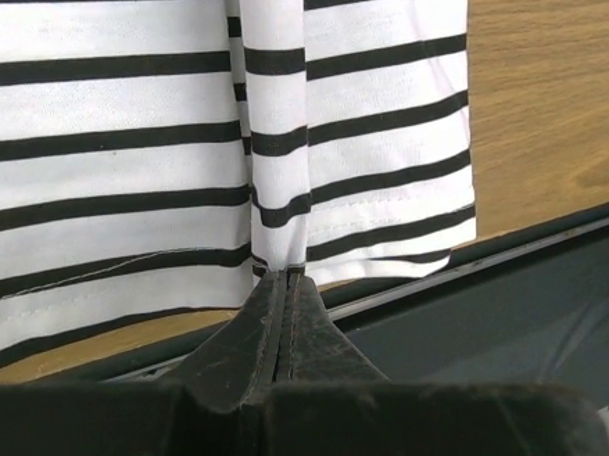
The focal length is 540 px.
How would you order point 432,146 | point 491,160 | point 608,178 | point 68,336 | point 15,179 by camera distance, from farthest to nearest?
point 608,178
point 491,160
point 432,146
point 68,336
point 15,179

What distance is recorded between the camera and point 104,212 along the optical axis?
0.515 feet

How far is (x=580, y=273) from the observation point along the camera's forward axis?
27.6 centimetres

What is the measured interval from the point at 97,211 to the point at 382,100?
0.094 m

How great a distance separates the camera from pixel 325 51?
163mm

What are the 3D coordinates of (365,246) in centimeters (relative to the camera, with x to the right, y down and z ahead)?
(2.2, 0.6, 19.6)

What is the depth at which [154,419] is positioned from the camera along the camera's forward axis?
0.118 feet

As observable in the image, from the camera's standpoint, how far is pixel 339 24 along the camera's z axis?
16.1 centimetres

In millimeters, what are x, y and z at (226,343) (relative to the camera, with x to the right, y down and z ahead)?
(-14, 20, 95)

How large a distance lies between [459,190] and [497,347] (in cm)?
10.2

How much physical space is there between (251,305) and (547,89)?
6.55 inches

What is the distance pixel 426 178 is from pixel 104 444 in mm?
174

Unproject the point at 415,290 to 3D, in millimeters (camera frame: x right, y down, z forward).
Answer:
(47, 27, 231)

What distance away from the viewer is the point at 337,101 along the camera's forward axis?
0.170 meters

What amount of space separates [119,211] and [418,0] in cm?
11.3

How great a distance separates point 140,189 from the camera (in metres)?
0.158

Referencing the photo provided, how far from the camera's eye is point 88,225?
156 millimetres

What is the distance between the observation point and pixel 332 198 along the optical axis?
0.601 feet

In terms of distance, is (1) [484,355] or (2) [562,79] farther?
(1) [484,355]

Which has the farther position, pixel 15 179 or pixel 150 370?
pixel 150 370

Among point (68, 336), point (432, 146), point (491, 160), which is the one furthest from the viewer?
point (491, 160)

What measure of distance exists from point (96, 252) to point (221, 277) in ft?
0.130
